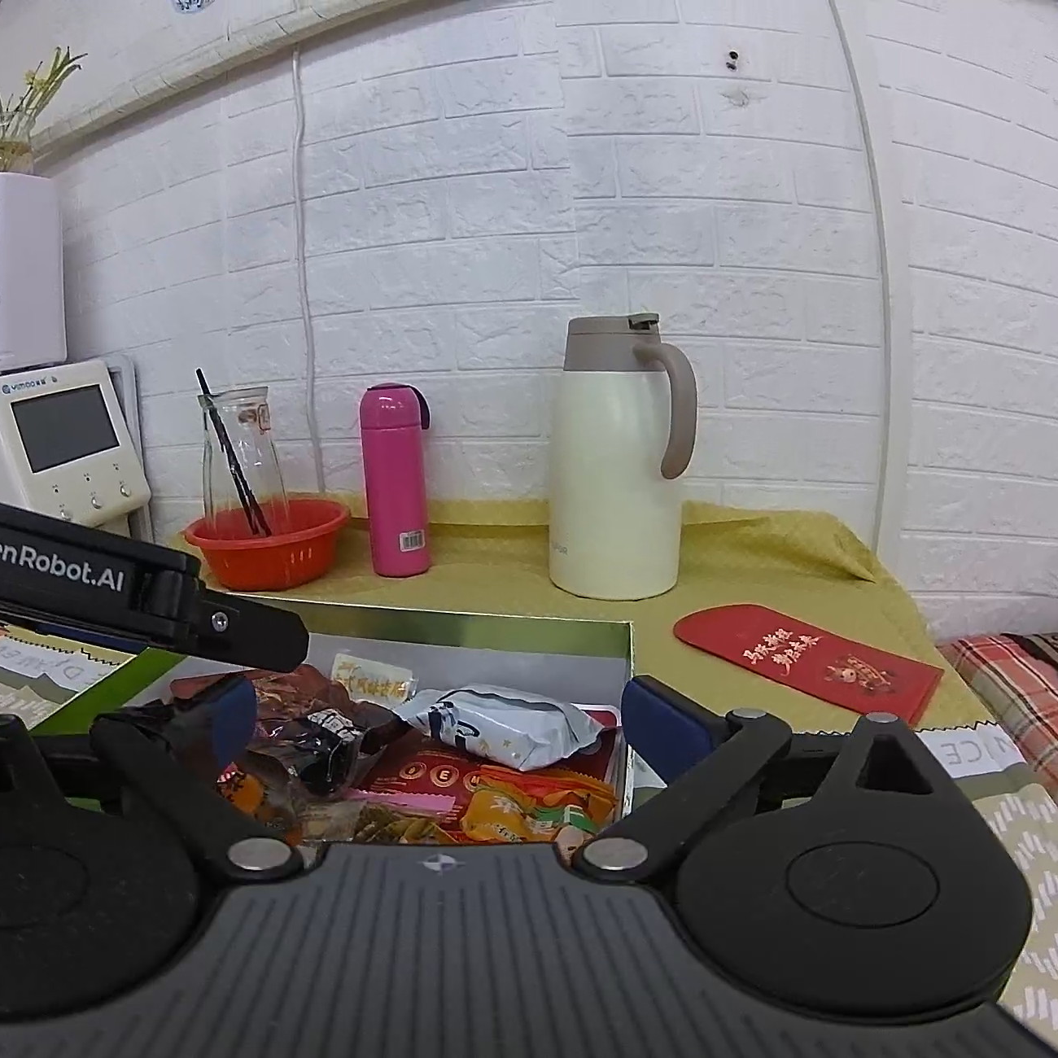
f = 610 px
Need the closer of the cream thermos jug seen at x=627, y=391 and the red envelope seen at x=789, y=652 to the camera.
the red envelope
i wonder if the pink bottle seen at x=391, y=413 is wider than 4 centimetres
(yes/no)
yes
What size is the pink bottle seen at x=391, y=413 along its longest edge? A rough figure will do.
20 centimetres
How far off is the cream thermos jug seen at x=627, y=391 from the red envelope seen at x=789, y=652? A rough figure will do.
26 centimetres
